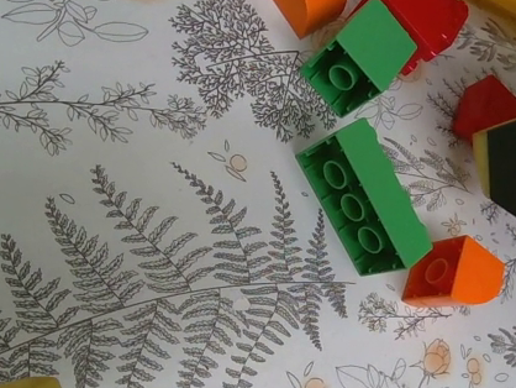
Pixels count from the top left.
In the camera view, does sliding the orange lego located at 453,273 away from the loose green lego located at 362,206 mean moving it left or right?
right
Suppose a toss meant for the loose green lego located at 362,206 hit the orange lego located at 453,273 instead. Did it go wide to the right or left of the target, as seen by the camera?
right
Which of the orange lego located at 453,273 or the loose green lego located at 362,206 survives longer if the picture is cropped downward from its top?
the orange lego
